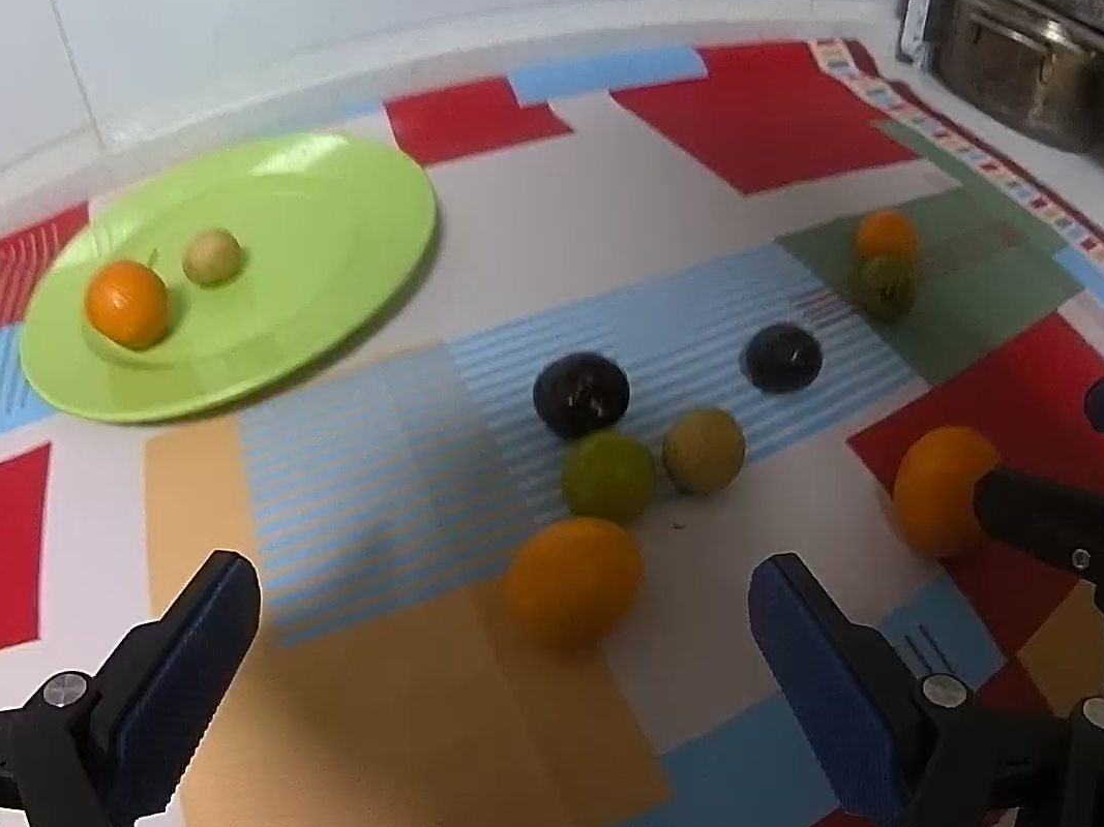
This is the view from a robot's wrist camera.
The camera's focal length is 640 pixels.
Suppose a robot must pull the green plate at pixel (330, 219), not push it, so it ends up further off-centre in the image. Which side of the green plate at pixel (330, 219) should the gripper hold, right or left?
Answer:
left
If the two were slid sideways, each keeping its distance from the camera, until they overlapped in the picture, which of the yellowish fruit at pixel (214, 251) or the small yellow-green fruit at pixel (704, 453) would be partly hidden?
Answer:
the yellowish fruit
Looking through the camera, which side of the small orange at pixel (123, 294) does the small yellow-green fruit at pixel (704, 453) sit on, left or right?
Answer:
right
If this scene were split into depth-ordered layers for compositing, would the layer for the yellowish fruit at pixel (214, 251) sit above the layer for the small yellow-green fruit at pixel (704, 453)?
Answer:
no
